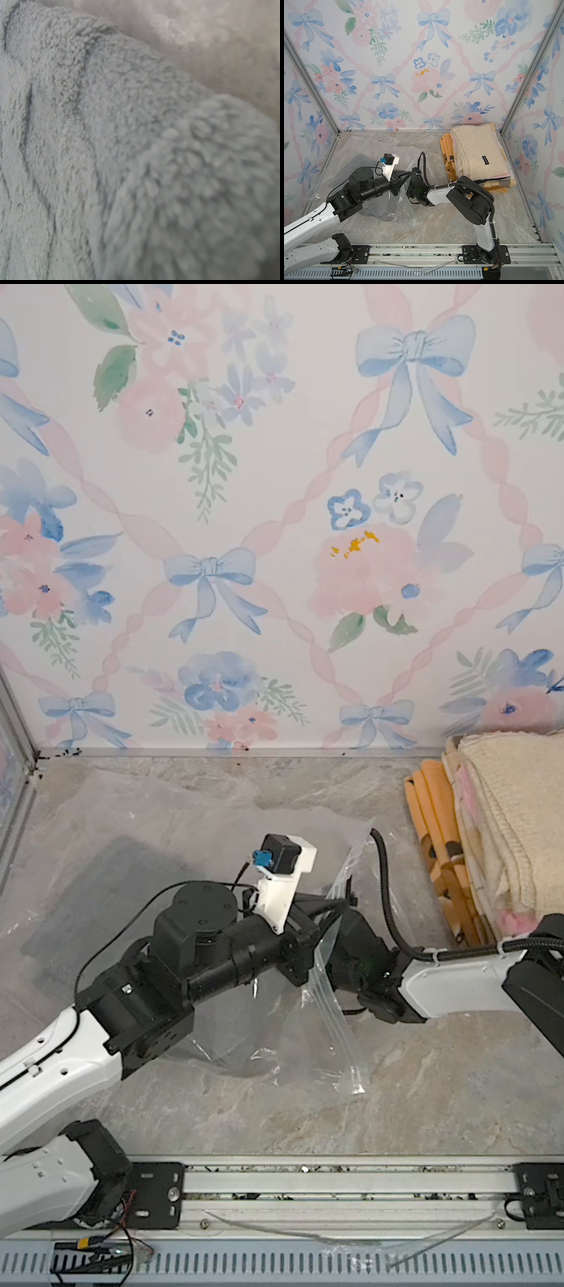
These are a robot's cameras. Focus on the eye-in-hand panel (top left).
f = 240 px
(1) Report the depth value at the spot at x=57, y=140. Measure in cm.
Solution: 11.5
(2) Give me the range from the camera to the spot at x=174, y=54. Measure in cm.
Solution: 11.1
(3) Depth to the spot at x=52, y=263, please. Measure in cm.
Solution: 12.7
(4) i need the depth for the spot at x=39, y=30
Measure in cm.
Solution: 12.5
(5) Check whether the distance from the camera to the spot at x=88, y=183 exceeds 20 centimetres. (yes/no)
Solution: no
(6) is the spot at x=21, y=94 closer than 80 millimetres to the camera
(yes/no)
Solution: no
